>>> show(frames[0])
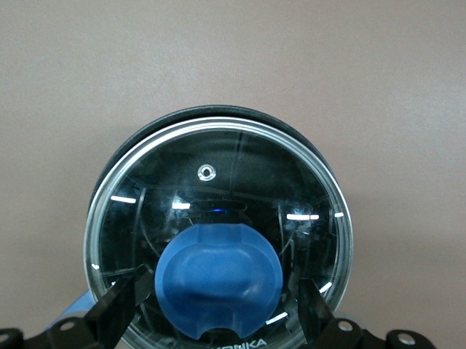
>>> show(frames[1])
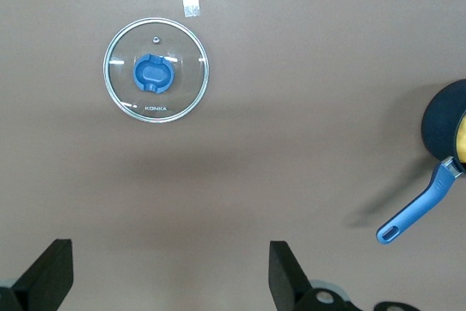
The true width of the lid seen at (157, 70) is 169 millimeters.
